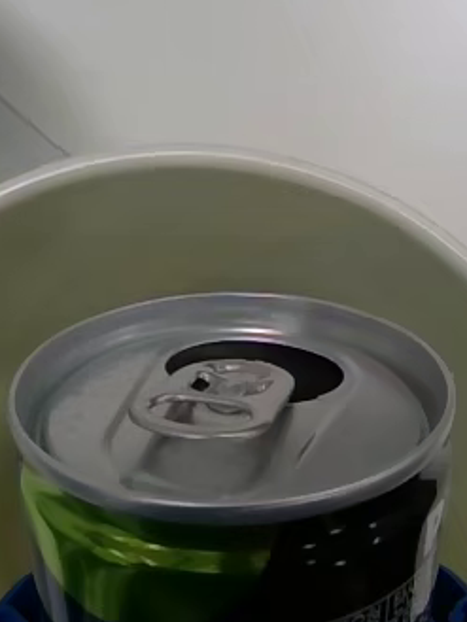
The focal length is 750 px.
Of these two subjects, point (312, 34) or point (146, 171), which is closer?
point (146, 171)

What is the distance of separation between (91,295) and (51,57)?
0.244 m

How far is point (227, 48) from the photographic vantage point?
44.2 cm

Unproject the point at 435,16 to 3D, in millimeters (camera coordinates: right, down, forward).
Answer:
(122, -178, 450)

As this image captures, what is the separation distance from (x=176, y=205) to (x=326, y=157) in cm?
24.3

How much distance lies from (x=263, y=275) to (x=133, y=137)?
0.218m

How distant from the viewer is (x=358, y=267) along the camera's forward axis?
214 mm

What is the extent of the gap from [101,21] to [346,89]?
15.1cm

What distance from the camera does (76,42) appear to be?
0.440 metres

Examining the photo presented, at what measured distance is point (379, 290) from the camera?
0.710 feet

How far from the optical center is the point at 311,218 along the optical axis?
20.2 centimetres

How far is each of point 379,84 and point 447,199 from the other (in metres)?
0.080

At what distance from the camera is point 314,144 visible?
432mm

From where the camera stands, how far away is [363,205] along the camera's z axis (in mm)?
189

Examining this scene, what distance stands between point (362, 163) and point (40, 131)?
0.610 feet

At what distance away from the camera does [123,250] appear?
227mm

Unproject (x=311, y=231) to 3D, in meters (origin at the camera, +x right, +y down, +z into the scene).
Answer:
(0.022, -0.022, 0.208)

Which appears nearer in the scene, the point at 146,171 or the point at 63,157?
the point at 146,171

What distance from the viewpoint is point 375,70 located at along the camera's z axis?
44.2cm

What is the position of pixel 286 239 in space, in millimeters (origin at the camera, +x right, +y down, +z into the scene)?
(15, -21, 216)
